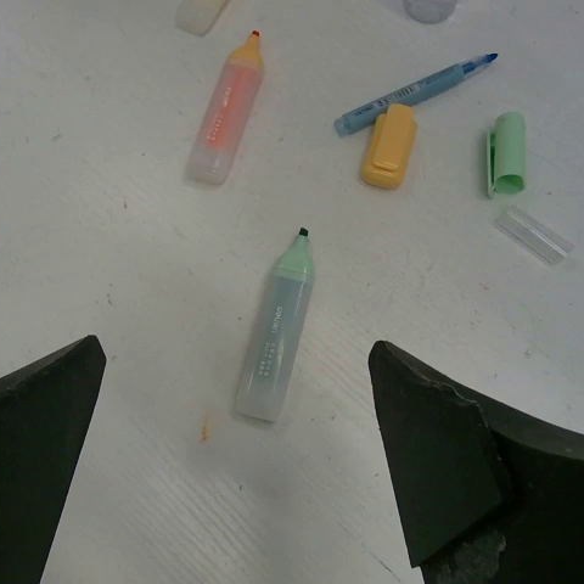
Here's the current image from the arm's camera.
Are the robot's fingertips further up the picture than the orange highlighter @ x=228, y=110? no
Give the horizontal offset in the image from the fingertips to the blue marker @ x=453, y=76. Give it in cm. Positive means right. +12.1
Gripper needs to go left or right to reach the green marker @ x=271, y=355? right
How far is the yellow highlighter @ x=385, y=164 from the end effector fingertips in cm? 16.0
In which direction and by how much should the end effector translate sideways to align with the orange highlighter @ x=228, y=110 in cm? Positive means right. -1.0
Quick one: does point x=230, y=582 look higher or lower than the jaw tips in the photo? lower
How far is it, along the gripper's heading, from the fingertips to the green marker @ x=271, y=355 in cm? 4.9
